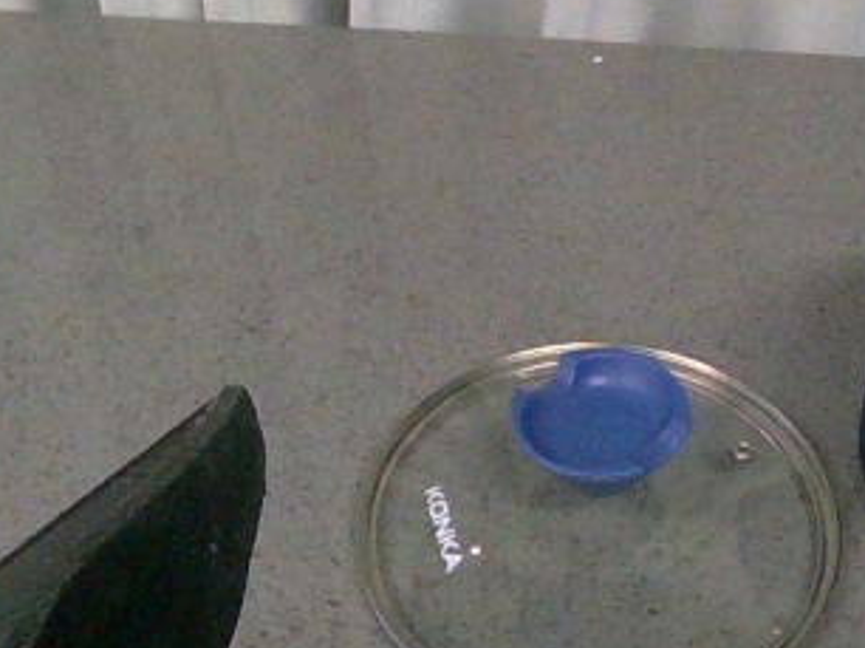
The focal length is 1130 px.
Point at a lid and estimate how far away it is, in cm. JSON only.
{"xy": [597, 533], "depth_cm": 39.8}
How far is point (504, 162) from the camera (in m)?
0.620
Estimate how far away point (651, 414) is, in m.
0.379
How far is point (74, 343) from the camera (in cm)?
48.5
